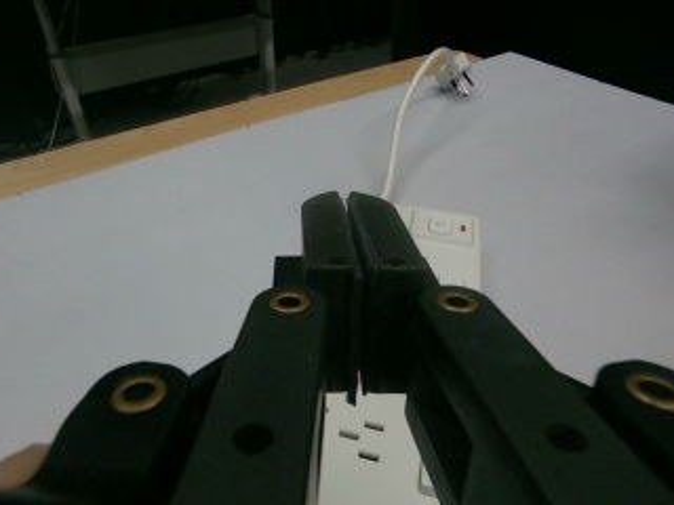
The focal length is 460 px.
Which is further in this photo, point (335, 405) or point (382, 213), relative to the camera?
point (335, 405)

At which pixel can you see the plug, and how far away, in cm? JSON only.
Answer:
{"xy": [453, 78], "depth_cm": 49.1}

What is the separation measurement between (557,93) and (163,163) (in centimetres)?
43.9

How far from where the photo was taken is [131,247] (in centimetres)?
30.3

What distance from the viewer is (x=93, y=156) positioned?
1.370 feet

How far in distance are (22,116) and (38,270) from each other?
1745 millimetres

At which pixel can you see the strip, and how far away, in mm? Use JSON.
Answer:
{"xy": [443, 234], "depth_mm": 284}

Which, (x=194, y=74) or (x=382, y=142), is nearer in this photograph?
(x=382, y=142)

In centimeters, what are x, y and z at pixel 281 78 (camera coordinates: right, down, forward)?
(-27.0, -83.2, 217.5)

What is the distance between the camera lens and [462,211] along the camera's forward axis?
0.35m

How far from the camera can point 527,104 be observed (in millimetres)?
506

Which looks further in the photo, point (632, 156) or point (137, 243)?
point (632, 156)

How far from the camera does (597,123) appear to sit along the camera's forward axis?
1.551 feet

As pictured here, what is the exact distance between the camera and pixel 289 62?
2346 millimetres

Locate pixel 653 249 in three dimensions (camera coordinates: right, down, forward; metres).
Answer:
(0.215, -0.002, 0.320)

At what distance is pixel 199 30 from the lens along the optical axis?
164.8cm

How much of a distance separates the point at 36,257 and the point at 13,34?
1.64 m

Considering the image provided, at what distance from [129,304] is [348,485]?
0.548 feet

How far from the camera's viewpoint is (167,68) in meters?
1.67
